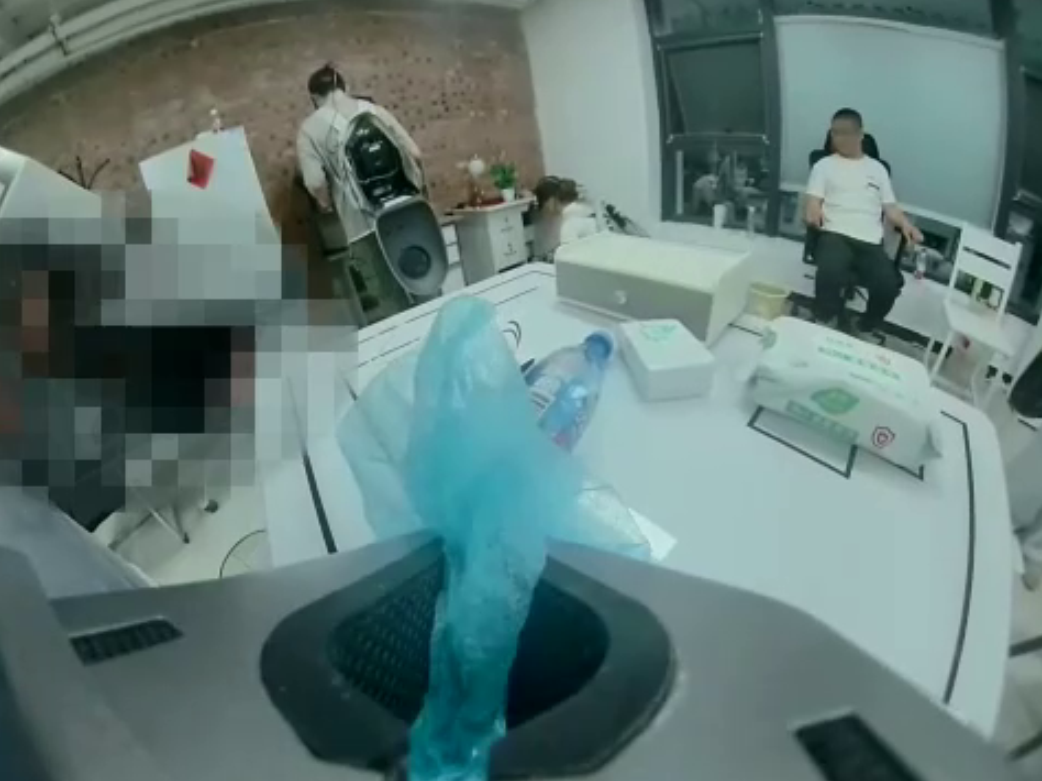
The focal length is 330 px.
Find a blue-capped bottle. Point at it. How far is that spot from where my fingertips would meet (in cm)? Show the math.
Where the fingertips would meet: at (454, 518), depth ≈ 10.7 cm
Blue-capped bottle: at (563, 381), depth ≈ 23.4 cm
Ahead = object depth - fingertip depth = 23.4 - 10.7 = 12.7 cm
Right of the fingertips ≈ 7.1 cm
Down from the fingertips ≈ -3.9 cm
Total distance = √(ahead² + right² + down²) = √(12.7² + 7.1² + (-3.9)²) = 15.1 cm
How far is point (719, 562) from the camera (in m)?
0.165
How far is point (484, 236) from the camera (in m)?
2.304
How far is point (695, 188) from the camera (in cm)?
219.1
